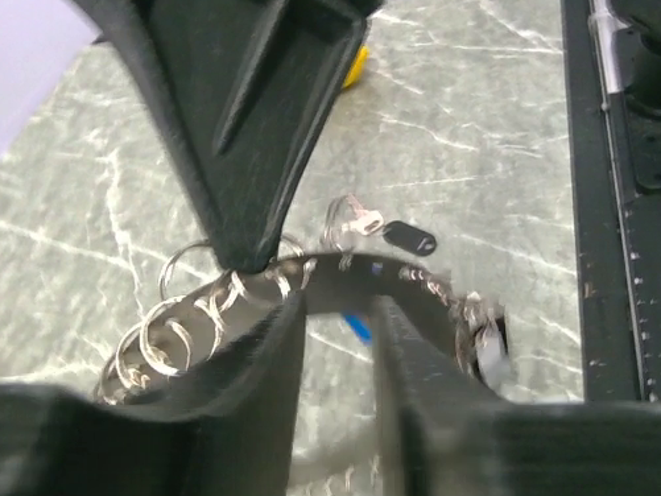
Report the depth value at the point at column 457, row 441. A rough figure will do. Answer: 41 millimeters
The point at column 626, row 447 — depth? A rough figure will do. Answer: 31 millimeters
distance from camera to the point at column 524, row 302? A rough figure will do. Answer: 365 millimeters
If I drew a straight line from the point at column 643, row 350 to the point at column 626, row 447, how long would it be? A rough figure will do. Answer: 348 millimeters
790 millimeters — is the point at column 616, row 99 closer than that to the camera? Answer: Yes
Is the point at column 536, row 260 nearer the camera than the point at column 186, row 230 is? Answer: Yes
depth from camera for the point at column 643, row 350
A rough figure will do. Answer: 321 millimeters
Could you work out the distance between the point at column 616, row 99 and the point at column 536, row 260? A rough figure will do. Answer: 179 millimeters
